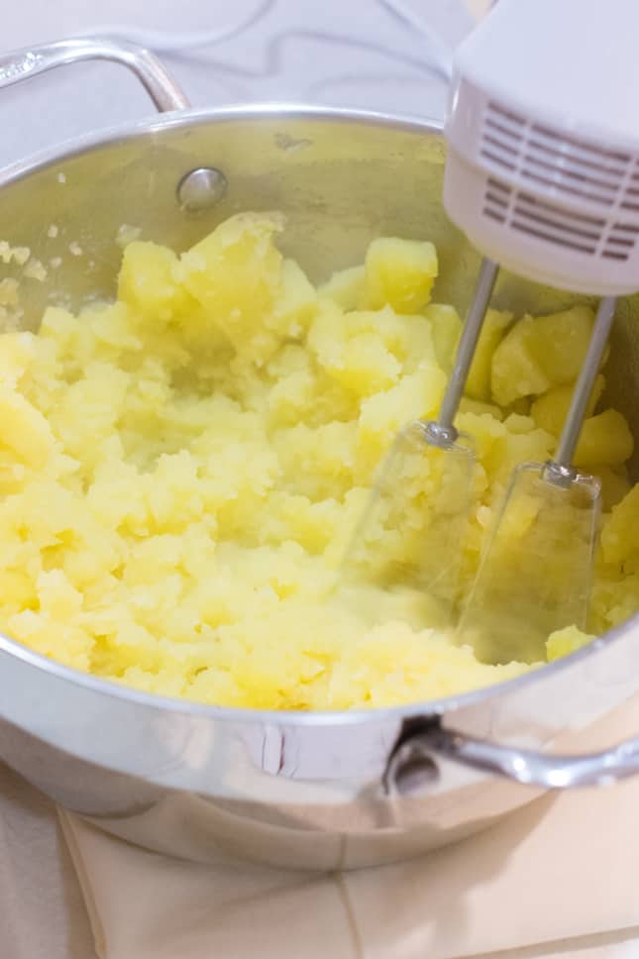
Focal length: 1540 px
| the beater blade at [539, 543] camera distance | 19.8 inches |
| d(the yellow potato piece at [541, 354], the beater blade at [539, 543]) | 2.7 inches |
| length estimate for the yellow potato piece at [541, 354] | 1.7 inches |
